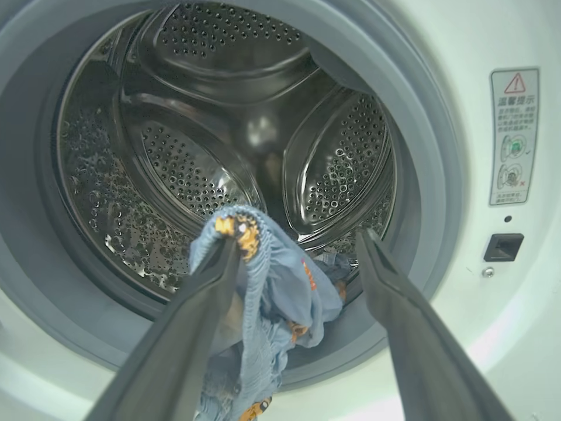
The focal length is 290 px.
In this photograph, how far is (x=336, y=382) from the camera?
10.28 inches

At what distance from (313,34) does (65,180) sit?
10.03 inches

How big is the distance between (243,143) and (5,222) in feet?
1.19

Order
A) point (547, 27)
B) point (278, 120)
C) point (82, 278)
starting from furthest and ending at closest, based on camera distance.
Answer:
point (278, 120), point (82, 278), point (547, 27)

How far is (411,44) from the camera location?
126 mm

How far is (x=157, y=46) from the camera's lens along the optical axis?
0.42 meters

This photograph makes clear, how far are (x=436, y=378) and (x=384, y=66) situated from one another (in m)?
0.13

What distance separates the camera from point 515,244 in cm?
17.3

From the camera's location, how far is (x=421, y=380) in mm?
60

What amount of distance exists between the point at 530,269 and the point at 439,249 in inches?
2.78

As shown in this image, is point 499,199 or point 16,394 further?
point 16,394

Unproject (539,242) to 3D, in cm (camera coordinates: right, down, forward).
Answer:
(17.1, 2.2, 16.8)

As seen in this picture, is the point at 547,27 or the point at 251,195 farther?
the point at 251,195

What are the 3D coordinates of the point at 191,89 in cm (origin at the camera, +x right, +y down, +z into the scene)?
(-14.1, -19.3, 46.0)

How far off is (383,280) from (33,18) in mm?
187

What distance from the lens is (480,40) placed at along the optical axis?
12.0cm

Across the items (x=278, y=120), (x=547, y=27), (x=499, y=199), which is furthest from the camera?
(x=278, y=120)

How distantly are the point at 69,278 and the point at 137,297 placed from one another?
0.07 meters

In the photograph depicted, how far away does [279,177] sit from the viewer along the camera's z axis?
1.772 ft

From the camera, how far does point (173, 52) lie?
1.390 ft

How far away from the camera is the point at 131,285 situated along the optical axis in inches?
12.34

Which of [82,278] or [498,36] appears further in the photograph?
[82,278]

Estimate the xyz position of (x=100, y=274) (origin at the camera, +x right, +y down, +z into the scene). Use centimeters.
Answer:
(-17.2, 6.1, 28.7)
